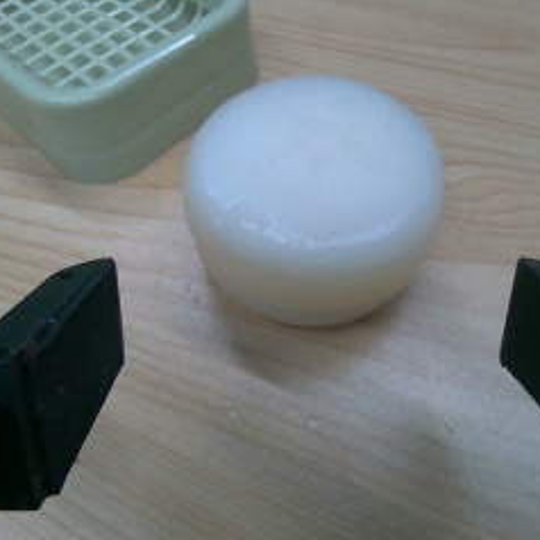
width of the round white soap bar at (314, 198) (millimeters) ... 61
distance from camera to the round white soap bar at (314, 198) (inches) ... 4.4
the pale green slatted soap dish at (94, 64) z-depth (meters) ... 0.173
